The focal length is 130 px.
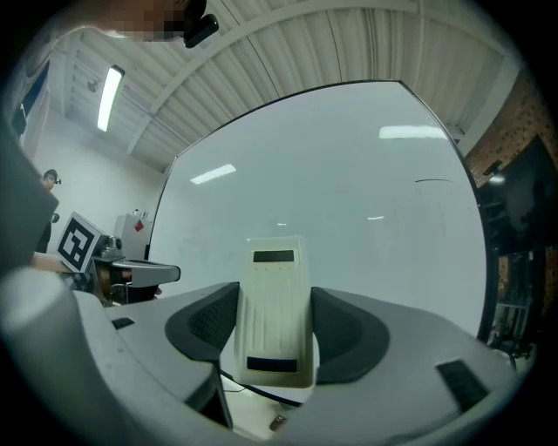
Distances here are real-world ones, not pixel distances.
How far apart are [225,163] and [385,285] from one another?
497mm

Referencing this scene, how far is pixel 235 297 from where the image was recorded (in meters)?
0.09

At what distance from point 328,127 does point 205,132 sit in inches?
79.04

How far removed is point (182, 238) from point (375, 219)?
1.725 feet

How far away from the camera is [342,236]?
0.20m

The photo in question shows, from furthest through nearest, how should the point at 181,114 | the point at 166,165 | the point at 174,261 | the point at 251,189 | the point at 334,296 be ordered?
the point at 166,165 > the point at 181,114 > the point at 174,261 > the point at 251,189 > the point at 334,296

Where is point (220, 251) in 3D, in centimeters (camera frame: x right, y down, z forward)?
(-14.6, 7.4, 30.2)

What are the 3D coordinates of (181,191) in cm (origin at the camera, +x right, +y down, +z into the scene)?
(-40.7, -12.5, 46.7)

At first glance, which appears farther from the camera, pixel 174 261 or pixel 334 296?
pixel 174 261

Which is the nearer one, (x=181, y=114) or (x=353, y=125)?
(x=353, y=125)

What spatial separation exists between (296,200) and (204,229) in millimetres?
271

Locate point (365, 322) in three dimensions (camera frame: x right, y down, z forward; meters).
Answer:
(0.035, 0.042, 0.040)

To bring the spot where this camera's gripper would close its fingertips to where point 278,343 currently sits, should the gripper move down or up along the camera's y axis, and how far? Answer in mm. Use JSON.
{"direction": "down", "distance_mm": 28}

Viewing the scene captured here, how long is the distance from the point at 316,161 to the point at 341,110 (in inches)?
7.47

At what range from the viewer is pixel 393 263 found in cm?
16.0

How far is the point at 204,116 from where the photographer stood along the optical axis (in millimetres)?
1276

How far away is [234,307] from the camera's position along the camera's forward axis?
0.265ft

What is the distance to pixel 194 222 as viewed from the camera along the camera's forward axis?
373 mm

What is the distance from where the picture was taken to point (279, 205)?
0.27m

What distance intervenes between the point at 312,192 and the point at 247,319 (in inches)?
8.89

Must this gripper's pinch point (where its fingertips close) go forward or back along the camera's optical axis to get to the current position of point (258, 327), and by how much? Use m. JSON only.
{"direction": "back", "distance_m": 0.032}

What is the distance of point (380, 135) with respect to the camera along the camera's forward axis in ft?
0.69

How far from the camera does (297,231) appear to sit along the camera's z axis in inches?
9.39

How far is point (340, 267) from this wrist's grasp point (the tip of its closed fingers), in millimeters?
137

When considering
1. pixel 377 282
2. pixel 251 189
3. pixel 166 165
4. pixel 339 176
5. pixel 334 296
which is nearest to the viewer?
pixel 334 296

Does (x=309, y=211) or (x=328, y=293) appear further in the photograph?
(x=309, y=211)

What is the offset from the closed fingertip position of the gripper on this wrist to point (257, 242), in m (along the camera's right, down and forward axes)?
(-0.011, -0.035, 0.002)
